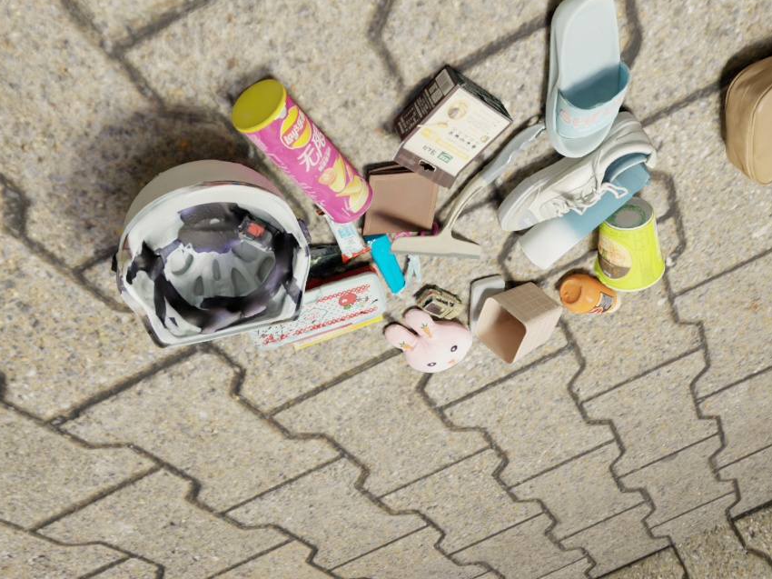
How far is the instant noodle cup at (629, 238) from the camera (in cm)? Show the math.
Opposite edges: (632, 197), (632, 291)
Actual size parallel to the image plane ~ 14.9 cm
Size in pixels = 291 - 197 = 94 px
Focal length ~ 830 px
Depth = focal length * actual size / size in pixels = 830 * 14.9 / 94 = 131.6 cm
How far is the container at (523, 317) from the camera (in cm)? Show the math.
Opposite edges: (541, 288), (491, 350)
Actual size parallel to the image plane ~ 13.1 cm
Size in pixels = sqrt((541 - 491)**2 + (350 - 288)**2) = 80 px
Depth = focal length * actual size / size in pixels = 830 * 13.1 / 80 = 135.9 cm
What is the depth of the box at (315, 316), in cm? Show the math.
Opposite edges: (248, 334), (384, 288)
Actual size parallel to the image plane ~ 20.6 cm
Size in pixels = sqrt((384 - 248)**2 + (334 - 288)**2) = 144 px
Depth = focal length * actual size / size in pixels = 830 * 20.6 / 144 = 118.7 cm
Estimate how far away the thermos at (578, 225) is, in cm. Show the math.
Opposite edges: (526, 256), (644, 158)
Actual size parallel to the image plane ~ 23.0 cm
Size in pixels = sqrt((644 - 526)**2 + (256 - 158)**2) = 153 px
Depth = focal length * actual size / size in pixels = 830 * 23.0 / 153 = 124.8 cm
